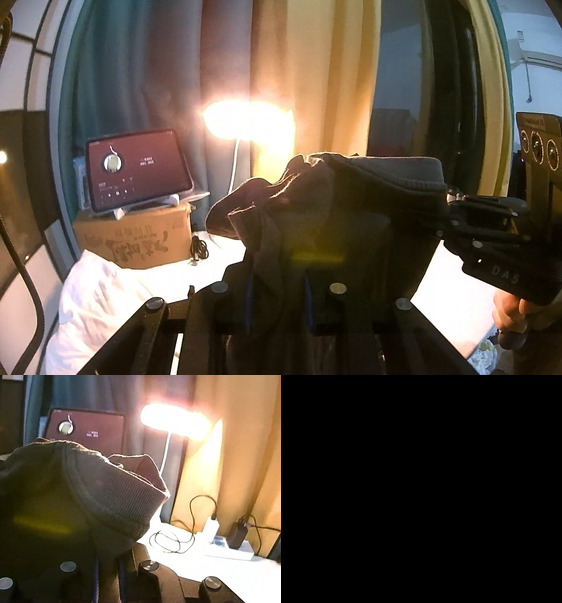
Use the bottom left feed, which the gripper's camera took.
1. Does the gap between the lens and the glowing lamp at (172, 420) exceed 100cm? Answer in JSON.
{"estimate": false}
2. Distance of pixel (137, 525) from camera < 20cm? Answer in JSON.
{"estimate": true}
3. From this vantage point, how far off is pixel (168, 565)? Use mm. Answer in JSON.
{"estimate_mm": 468}
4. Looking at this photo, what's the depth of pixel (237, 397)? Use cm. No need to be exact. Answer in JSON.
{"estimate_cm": 40}
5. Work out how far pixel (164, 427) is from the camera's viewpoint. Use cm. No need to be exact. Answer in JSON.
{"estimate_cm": 47}
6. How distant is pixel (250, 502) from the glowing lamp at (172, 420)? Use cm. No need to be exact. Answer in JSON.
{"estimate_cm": 33}
